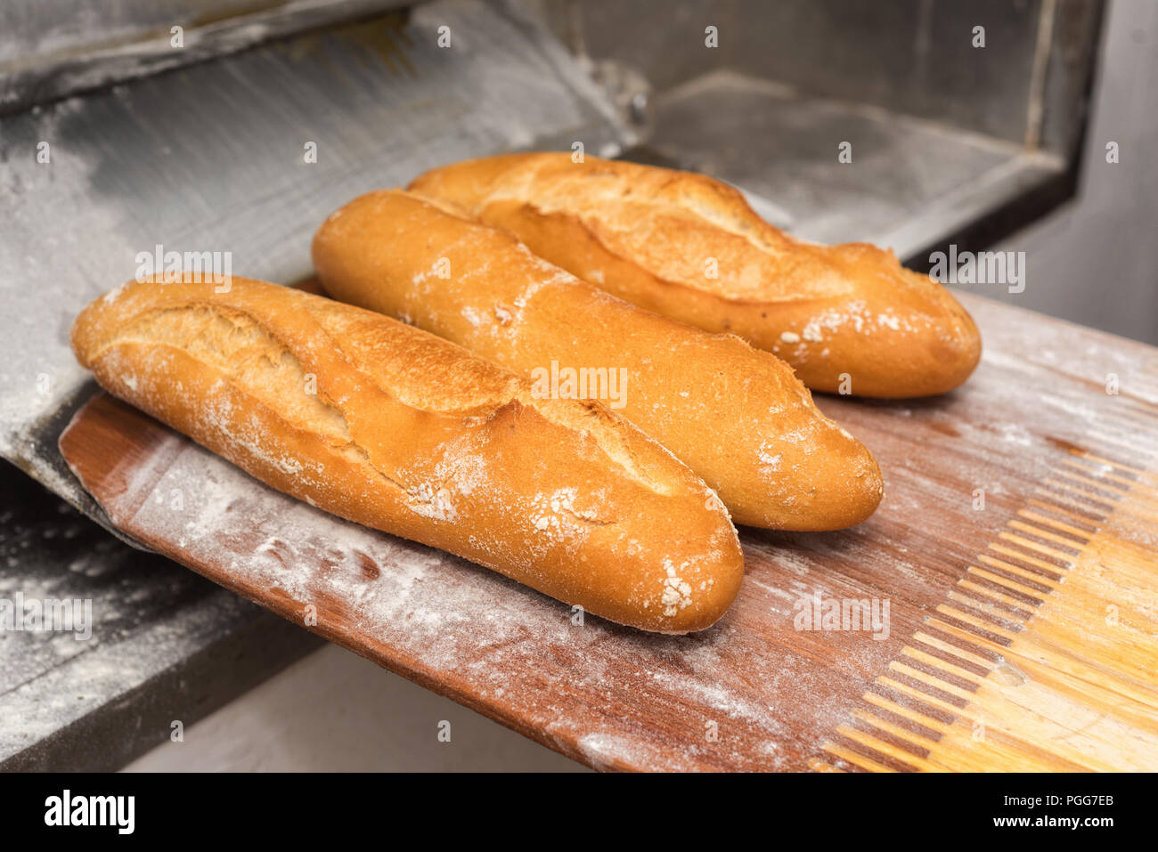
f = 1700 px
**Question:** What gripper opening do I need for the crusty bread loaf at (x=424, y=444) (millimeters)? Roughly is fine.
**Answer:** 79mm

